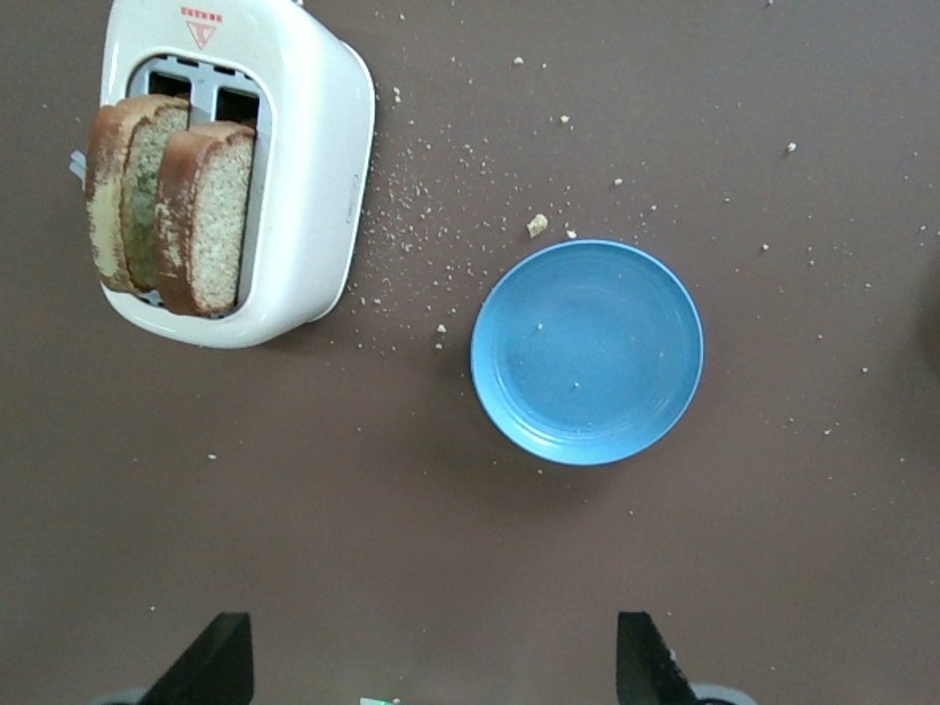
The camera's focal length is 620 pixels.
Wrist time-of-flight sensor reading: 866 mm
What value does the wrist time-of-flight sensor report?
The wrist time-of-flight sensor reports 866 mm.
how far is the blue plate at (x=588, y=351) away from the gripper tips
approximately 16.2 inches
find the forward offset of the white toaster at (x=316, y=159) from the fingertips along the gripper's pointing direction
approximately 9.5 inches
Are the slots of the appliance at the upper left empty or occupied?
Both slots are occupied by slices of bread.
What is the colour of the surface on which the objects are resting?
Plain brown
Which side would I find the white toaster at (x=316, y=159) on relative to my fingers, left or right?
left
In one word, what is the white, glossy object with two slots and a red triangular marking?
Toaster
